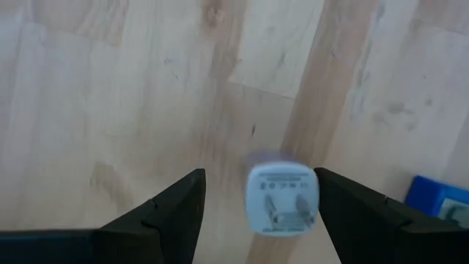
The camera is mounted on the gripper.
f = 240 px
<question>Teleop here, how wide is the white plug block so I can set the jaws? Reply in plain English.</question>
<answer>Best guess: 2.8 centimetres.</answer>
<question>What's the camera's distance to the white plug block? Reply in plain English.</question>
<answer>That's 9.2 centimetres.</answer>
